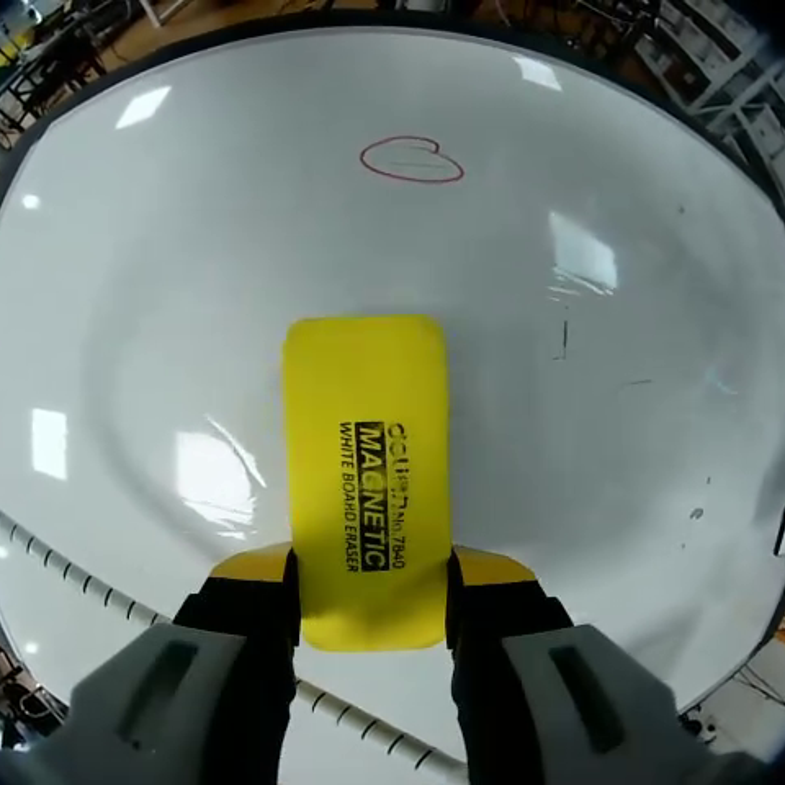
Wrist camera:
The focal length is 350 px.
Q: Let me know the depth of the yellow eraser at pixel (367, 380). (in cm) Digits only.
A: 9.2
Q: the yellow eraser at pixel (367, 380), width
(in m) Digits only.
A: 0.043
